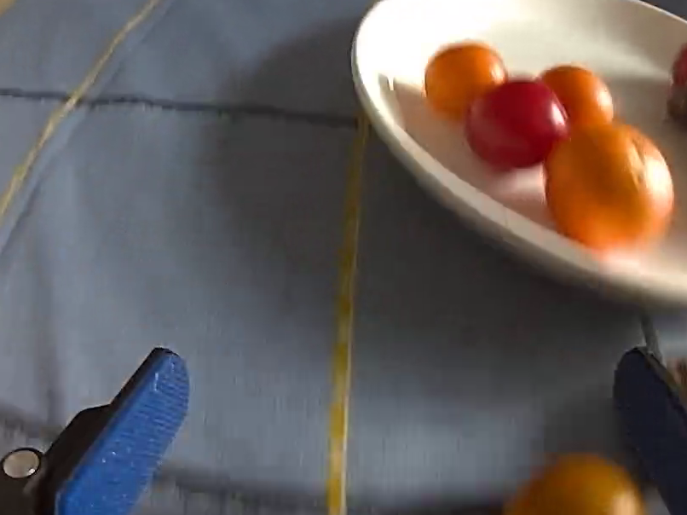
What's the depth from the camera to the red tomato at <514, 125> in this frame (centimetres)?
18.4
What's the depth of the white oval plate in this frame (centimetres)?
30.6
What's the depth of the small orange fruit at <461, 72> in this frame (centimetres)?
21.0
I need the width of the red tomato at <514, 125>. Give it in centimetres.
3.8
